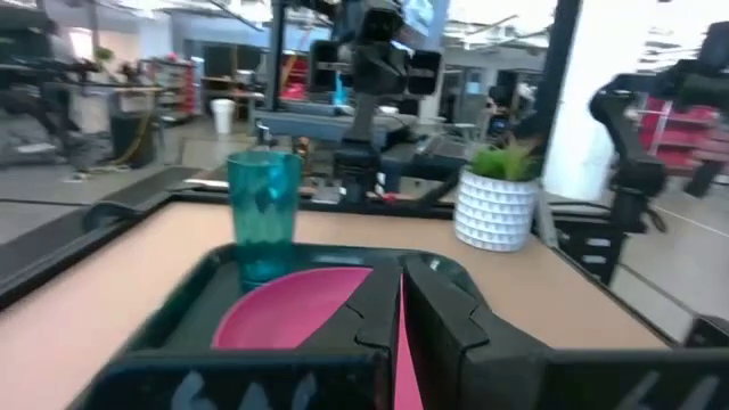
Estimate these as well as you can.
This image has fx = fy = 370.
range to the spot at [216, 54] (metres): 4.766
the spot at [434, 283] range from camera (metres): 0.085
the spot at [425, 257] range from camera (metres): 0.499
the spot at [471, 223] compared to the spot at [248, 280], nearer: spot at [248, 280]
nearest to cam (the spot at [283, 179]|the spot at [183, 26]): spot at [283, 179]
